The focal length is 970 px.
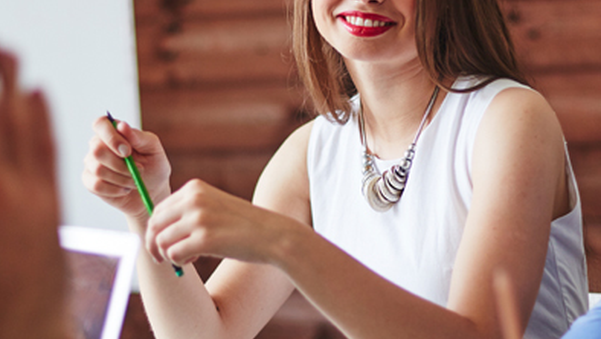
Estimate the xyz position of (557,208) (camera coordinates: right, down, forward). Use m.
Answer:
(0.40, 0.06, 1.50)

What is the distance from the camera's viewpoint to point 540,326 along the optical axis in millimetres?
1468

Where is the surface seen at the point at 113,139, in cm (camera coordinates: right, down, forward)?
(-26, -4, 133)

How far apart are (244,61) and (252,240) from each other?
5.86 ft

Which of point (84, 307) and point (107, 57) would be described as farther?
point (107, 57)

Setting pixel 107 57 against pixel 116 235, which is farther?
pixel 107 57

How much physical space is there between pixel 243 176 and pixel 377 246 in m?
1.31

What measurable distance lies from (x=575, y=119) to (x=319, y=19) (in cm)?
113

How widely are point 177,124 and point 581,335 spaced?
2020 mm

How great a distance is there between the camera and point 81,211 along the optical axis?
253cm

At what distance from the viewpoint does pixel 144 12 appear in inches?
114

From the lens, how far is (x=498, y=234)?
129 centimetres

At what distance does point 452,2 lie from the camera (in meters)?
1.55

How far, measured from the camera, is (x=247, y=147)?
9.35 feet

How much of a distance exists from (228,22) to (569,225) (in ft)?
5.06

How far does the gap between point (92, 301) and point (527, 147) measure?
633 mm

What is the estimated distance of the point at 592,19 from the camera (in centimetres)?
247

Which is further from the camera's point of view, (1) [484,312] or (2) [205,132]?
(2) [205,132]

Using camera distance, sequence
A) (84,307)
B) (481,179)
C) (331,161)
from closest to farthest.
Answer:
(84,307), (481,179), (331,161)

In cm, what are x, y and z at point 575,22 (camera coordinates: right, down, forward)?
(72, -38, 249)

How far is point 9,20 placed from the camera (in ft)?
8.49

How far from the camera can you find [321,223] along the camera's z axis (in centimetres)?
170

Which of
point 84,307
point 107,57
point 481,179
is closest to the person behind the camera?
point 84,307
